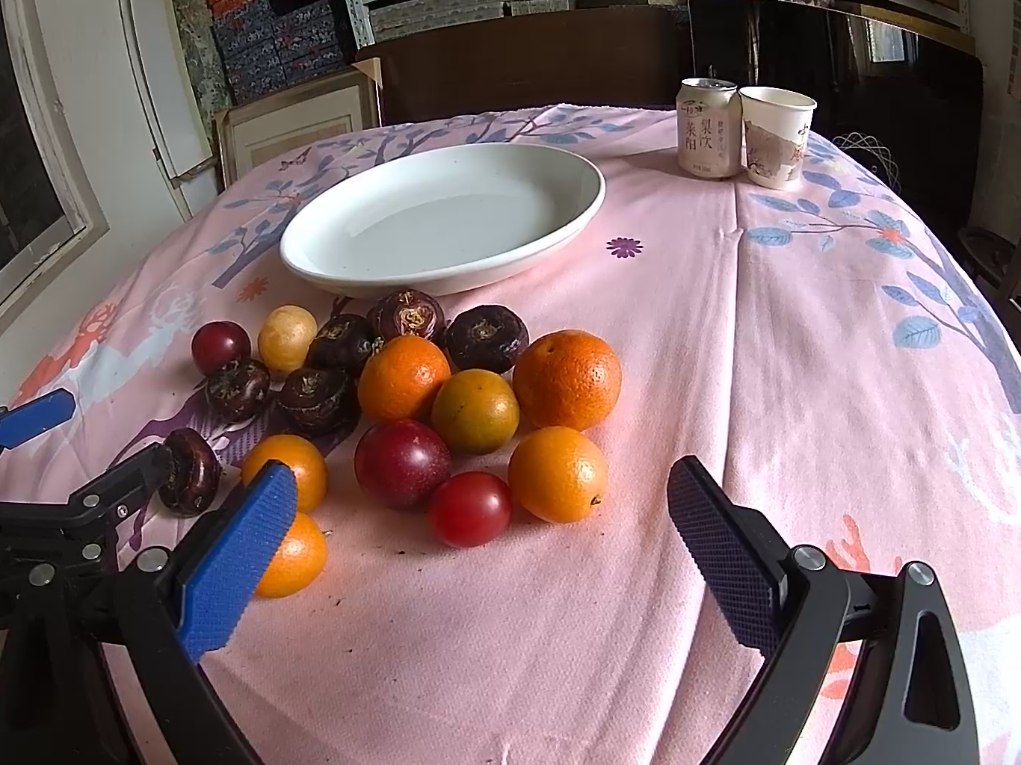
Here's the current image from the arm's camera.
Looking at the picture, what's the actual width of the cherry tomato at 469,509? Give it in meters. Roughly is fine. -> 0.03
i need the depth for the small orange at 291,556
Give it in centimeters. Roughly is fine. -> 14
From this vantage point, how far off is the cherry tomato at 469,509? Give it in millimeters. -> 154
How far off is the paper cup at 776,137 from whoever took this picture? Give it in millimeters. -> 307
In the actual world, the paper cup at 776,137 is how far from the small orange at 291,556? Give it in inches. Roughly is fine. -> 17
